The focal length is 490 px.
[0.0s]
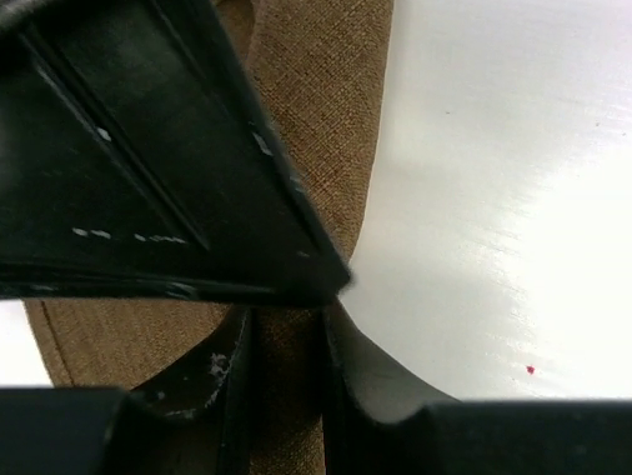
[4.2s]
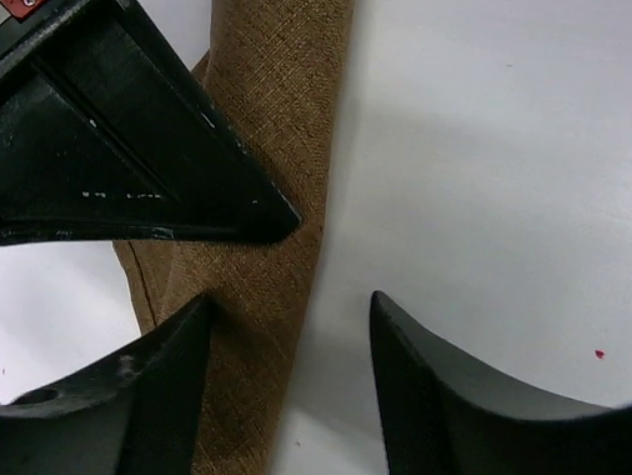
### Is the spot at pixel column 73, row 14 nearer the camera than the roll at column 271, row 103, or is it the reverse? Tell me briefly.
The spot at pixel column 73, row 14 is the nearer one.

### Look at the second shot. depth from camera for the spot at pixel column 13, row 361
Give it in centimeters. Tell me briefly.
Around 26.1 cm.

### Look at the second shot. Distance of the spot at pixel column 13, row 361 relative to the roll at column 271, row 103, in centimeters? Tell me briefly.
About 22.0 cm, straight-line.

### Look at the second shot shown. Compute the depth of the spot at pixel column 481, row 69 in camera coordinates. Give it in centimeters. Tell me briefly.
Close to 14.1 cm.

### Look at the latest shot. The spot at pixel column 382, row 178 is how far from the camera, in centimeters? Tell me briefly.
Approximately 15.5 cm.

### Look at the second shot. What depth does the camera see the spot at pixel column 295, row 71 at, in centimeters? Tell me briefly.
It's roughly 14.8 cm from the lens.

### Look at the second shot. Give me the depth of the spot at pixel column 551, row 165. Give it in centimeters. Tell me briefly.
The depth is 13.1 cm.

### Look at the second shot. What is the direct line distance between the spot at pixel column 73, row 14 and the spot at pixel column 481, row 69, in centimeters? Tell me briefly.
10.6 cm

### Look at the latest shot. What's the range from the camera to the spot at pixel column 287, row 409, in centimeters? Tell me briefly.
16.9 cm from the camera.

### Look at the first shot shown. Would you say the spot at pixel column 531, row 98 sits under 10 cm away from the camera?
no

